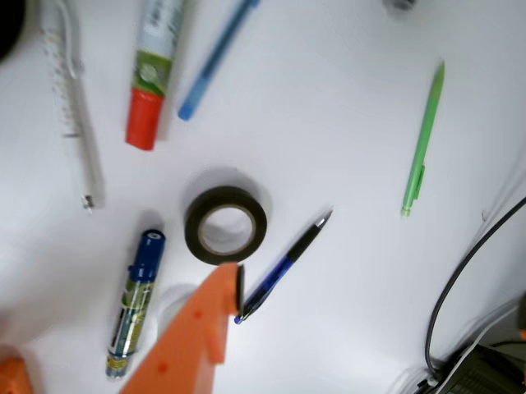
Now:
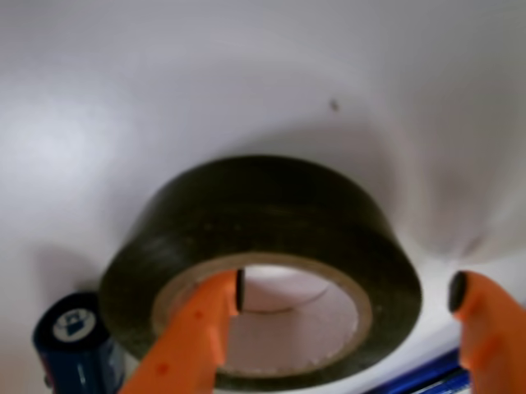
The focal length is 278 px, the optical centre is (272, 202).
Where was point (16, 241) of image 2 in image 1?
[137, 207]
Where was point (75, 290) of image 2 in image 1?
[149, 229]
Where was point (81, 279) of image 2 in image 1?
[154, 223]
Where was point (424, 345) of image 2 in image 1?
[273, 253]
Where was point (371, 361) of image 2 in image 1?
[252, 245]
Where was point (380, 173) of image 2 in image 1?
[247, 184]
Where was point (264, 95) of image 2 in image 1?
[219, 166]
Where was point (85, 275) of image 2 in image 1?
[156, 221]
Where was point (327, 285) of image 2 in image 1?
[237, 224]
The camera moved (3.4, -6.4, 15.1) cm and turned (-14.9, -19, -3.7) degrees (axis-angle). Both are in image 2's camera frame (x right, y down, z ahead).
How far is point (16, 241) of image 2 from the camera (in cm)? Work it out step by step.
In image 1: (137, 207)
Lens distortion: small
Without the rotation = (137, 207) rotated by (14.9, 19, 3.7) degrees = (239, 130)
Disparity in x = 239 - 16 = 223 px
Pixels from centre = 239 - 272 = -33 px
Depth = (focal length * move right - pixels from centre * move ahead) / disparity = (278 * 3.4 - (-33) * 15.1) / 223 = (945.2 - (-498.3)) / 223 = 1443.5 / 223 = 6.5 cm
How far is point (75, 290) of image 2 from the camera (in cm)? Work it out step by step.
In image 1: (149, 229)
Lens distortion: small
Without the rotation = (149, 229) rotated by (14.9, 19, 3.7) degrees = (249, 152)
Disparity in x = 249 - 75 = 174 px
Pixels from centre = 249 - 272 = -23 px
Depth = (focal length * move right - pixels from centre * move ahead) / disparity = (278 * 3.4 - (-23) * 15.1) / 174 = (945.2 - (-347.3)) / 174 = 1292.5 / 174 = 7.4 cm
